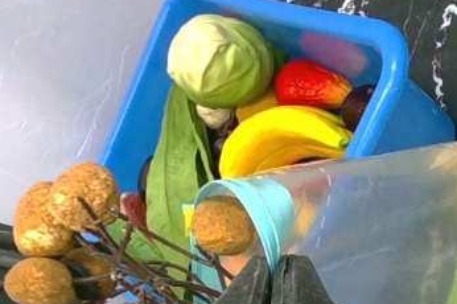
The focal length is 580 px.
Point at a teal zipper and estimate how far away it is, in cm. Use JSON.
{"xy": [270, 212], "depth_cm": 15.3}
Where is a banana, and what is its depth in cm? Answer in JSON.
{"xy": [280, 136], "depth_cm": 50.5}
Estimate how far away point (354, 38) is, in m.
0.39
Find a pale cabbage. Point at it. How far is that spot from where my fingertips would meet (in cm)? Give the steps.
Where the fingertips would meet: at (273, 267), depth ≈ 14.9 cm
Pale cabbage: at (221, 60), depth ≈ 51.2 cm
Ahead = object depth − fingertip depth = 51.2 − 14.9 = 36.3 cm
Right of the fingertips ≈ -6.7 cm
Down from the fingertips ≈ -14.3 cm
Total distance = √(ahead² + right² + down²) = √(36.3² + (-6.7)² + (-14.3)²) = 39.6 cm
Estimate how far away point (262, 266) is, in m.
0.14
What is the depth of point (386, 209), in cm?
18.7
